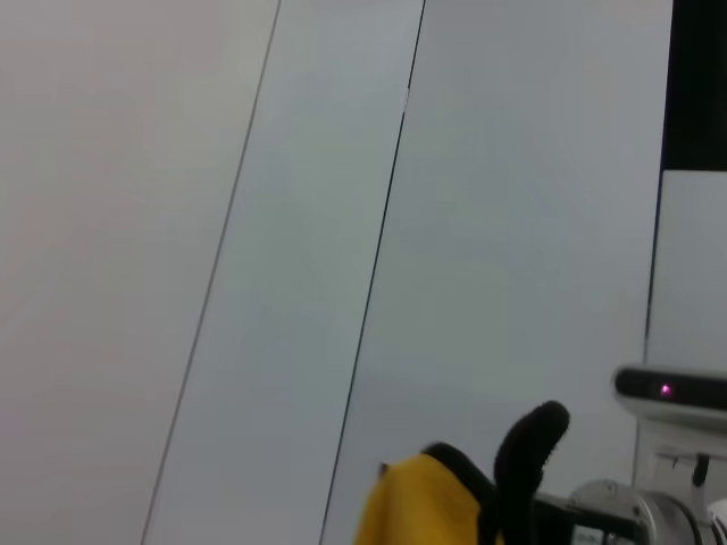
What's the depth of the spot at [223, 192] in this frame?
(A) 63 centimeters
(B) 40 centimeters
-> A
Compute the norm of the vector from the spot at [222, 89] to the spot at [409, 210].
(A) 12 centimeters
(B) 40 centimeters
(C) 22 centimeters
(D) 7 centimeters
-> B
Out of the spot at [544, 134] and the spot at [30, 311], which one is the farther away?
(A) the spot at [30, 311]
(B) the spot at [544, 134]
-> B
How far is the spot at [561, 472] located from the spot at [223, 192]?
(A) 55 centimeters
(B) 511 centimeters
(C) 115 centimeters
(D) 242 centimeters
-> A
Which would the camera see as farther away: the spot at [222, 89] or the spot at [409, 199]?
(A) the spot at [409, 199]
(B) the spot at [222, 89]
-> A
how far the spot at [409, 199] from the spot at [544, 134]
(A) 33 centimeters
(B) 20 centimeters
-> B
